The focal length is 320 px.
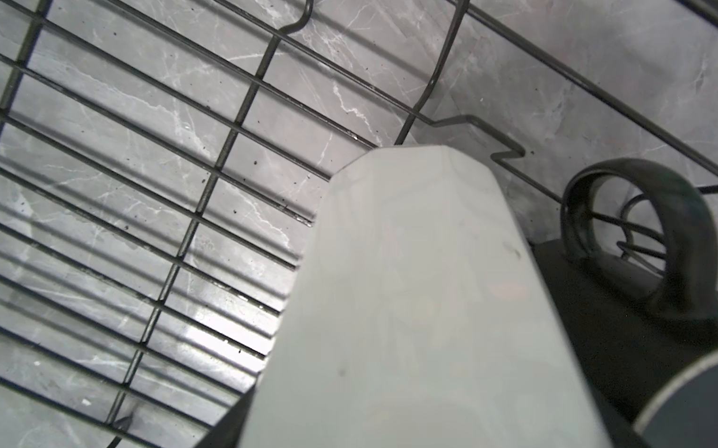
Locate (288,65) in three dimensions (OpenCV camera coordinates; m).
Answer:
(-0.039, -0.087, 0.188)

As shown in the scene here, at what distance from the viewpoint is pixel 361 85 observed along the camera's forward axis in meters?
0.175

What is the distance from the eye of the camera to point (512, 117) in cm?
17.6

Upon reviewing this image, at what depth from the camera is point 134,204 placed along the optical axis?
8.43 inches

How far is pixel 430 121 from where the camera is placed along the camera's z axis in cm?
18.3

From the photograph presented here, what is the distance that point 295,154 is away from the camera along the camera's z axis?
0.644 feet

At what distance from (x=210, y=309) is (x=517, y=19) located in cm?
25.0

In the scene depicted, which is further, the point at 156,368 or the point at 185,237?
the point at 156,368

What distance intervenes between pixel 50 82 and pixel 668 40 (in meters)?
0.361

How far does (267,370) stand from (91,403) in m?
0.239

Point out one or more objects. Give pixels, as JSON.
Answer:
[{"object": "black mug", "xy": [595, 325]}]

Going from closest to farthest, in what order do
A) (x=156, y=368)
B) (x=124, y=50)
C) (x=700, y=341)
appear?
(x=700, y=341) → (x=124, y=50) → (x=156, y=368)

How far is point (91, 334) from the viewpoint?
0.233 metres

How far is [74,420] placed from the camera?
24.3 centimetres

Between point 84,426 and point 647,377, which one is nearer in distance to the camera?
point 647,377

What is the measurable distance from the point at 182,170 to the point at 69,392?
0.149 meters

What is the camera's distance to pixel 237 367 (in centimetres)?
22.6

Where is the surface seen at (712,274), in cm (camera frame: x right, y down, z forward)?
(10.0, 1.4, 7.5)
